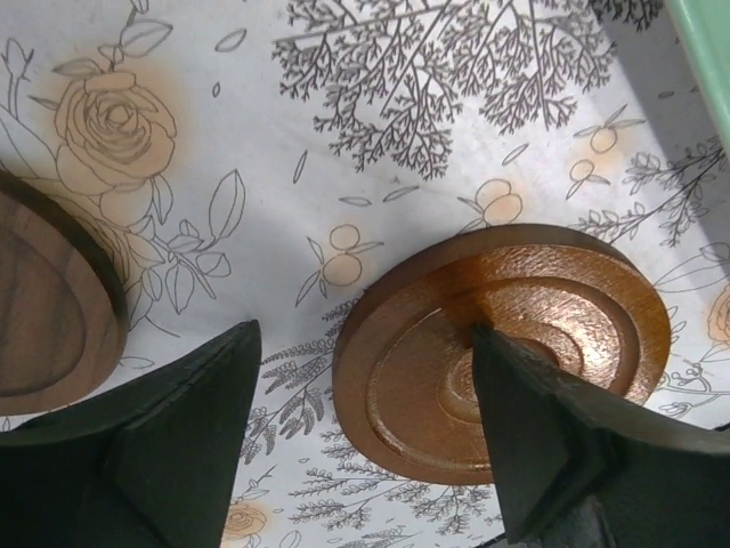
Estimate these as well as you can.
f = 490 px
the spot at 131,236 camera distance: 5.2 in
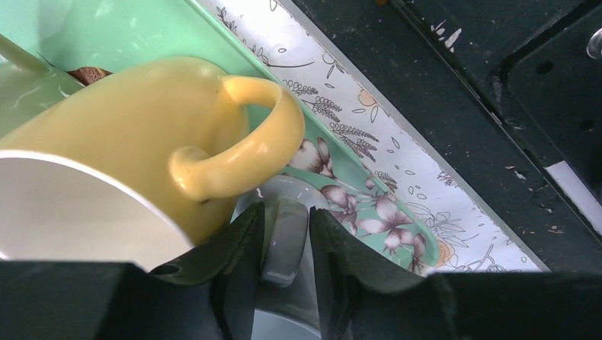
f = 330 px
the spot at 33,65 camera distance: 6.3 in
